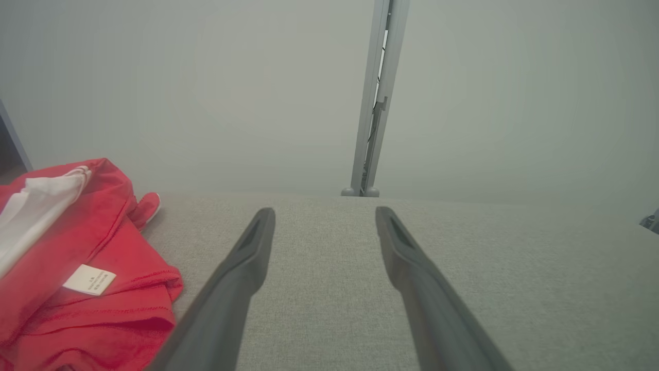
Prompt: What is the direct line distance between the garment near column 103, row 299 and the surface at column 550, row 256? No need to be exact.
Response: 523 millimetres

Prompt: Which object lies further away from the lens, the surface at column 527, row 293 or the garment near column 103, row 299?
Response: The surface at column 527, row 293

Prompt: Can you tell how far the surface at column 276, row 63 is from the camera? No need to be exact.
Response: 591 millimetres

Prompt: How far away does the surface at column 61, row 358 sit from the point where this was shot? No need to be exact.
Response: 164 millimetres

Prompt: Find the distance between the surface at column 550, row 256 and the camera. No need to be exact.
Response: 342 millimetres

